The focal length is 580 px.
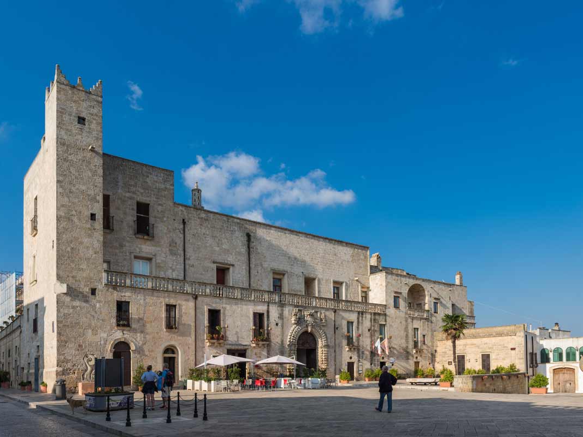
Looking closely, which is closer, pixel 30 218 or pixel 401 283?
pixel 30 218

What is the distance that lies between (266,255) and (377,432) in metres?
28.7

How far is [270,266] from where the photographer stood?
43.1m

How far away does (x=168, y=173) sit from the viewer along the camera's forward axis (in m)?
37.7

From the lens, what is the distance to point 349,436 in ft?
46.1

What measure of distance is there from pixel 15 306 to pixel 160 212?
39.9m

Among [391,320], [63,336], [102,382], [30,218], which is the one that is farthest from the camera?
[391,320]

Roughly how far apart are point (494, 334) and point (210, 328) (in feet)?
82.2

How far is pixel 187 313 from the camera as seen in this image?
112ft

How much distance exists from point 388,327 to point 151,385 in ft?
96.0

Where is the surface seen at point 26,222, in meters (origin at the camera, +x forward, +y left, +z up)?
(38.58, 17.58, -0.24)

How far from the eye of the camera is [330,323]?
4280 cm

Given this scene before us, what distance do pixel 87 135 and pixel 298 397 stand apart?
1828 centimetres

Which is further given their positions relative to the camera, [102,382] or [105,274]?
[105,274]

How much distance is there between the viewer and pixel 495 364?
156 feet

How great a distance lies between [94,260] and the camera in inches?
1232

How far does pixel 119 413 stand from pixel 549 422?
13.7 metres

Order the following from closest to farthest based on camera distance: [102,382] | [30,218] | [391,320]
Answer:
[102,382] → [30,218] → [391,320]

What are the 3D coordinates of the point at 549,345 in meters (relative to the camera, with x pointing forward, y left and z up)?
(51.99, -22.97, -11.30)

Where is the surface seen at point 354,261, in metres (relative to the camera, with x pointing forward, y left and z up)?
(49.85, -5.41, -3.71)

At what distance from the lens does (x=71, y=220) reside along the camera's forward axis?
31.0m

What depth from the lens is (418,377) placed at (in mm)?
45123

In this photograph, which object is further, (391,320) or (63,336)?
(391,320)
